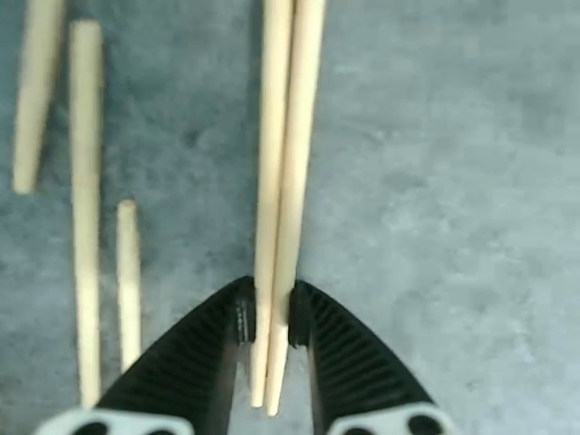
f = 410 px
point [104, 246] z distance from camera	4.5 inches
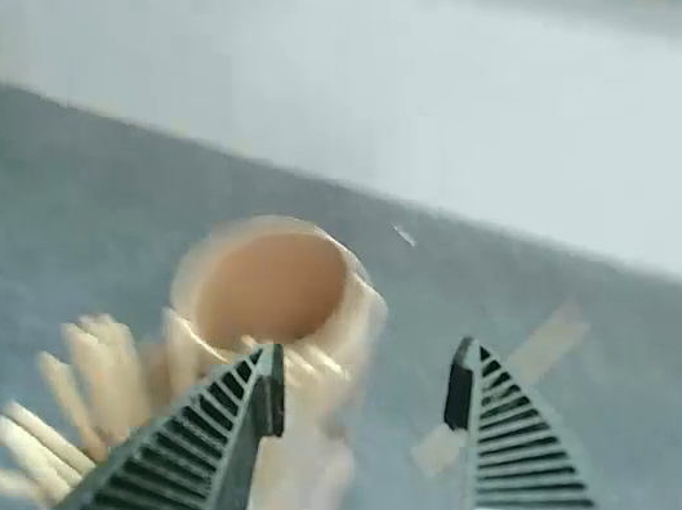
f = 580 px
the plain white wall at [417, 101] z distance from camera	19.6 inches
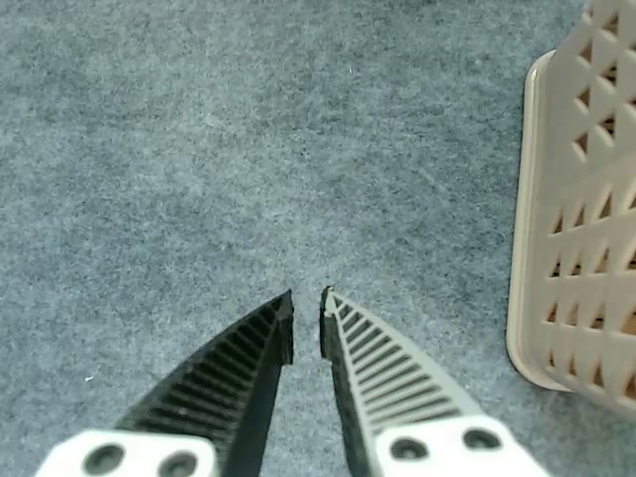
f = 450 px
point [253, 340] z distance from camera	4.5 inches
